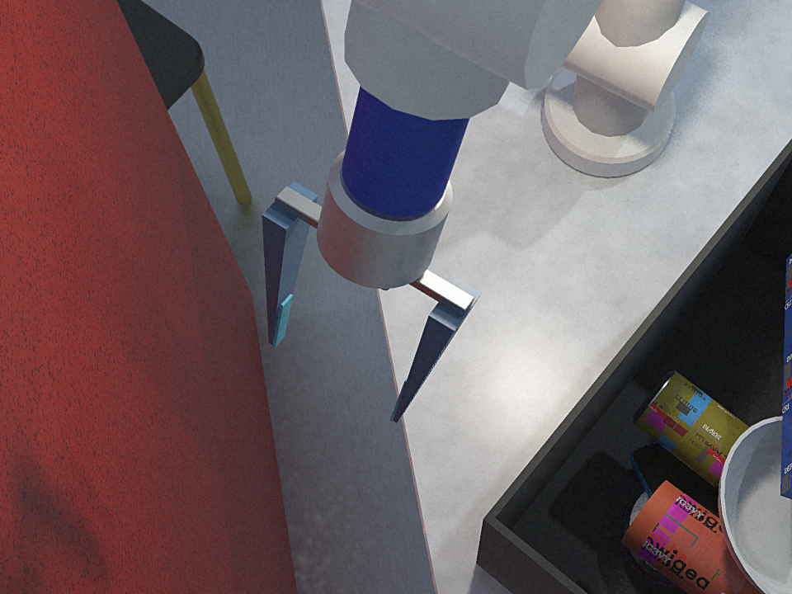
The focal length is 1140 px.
**Estimate the camera's range to point <218, 189>. A rough figure will do.**
About 204cm

**How much further from the lens than point <652, 511> is point <120, 52>? A rough figure will do.**
About 31cm

**From where this photo was taken, how far away is point <417, 205>? A rough figure will do.**
About 51cm

